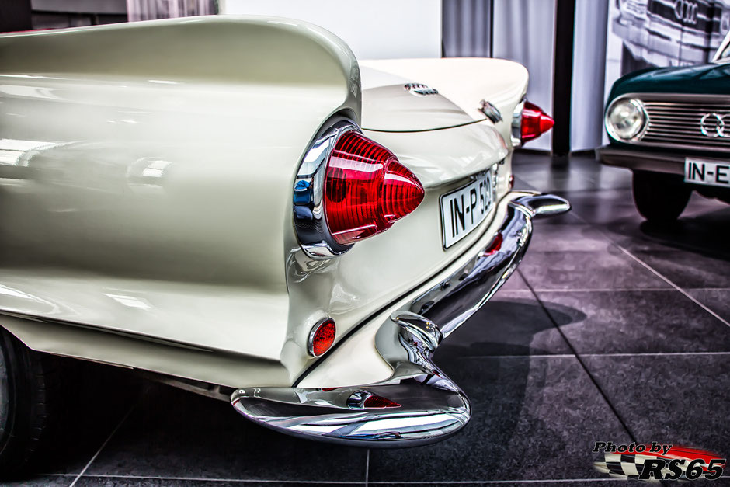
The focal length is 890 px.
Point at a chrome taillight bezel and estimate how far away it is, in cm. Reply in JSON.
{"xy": [314, 195], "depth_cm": 135.9}
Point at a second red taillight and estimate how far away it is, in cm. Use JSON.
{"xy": [366, 189], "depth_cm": 139.6}
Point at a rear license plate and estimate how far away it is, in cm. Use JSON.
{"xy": [466, 208], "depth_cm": 189.7}
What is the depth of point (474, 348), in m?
2.393
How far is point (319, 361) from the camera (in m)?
1.482
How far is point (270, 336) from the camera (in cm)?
139.4
